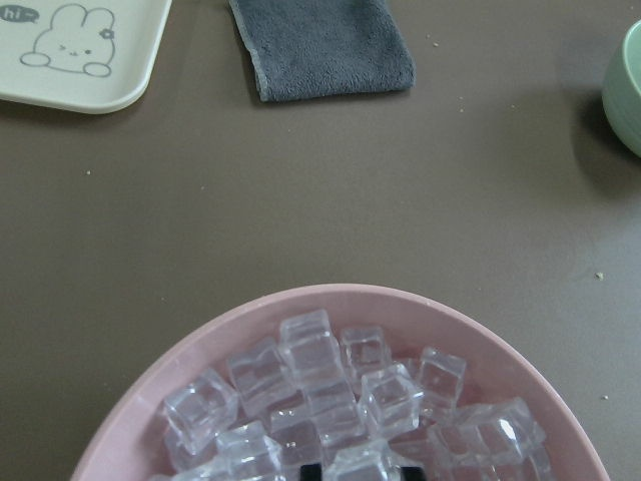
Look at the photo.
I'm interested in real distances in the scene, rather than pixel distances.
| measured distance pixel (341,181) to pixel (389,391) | 0.163 m |
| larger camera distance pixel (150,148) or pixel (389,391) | pixel (150,148) |
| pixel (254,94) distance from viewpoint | 0.339 m |
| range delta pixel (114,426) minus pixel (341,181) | -0.162 m |
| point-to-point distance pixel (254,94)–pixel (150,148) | 0.085 m |
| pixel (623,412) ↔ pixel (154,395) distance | 0.281 m |
